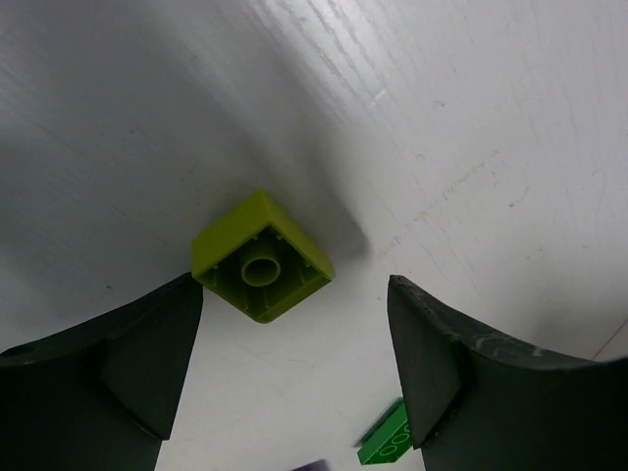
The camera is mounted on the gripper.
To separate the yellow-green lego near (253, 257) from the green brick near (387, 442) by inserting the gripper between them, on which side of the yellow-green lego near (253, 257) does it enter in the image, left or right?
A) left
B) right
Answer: B)
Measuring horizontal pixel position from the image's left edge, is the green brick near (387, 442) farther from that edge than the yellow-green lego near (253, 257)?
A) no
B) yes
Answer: B)
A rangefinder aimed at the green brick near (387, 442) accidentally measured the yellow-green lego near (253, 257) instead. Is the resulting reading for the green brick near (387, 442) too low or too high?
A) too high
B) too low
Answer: B)
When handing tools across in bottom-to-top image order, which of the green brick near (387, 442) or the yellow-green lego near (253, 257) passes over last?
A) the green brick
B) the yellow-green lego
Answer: B)
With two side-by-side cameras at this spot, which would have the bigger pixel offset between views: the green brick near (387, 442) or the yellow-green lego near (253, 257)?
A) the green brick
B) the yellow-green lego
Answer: B)
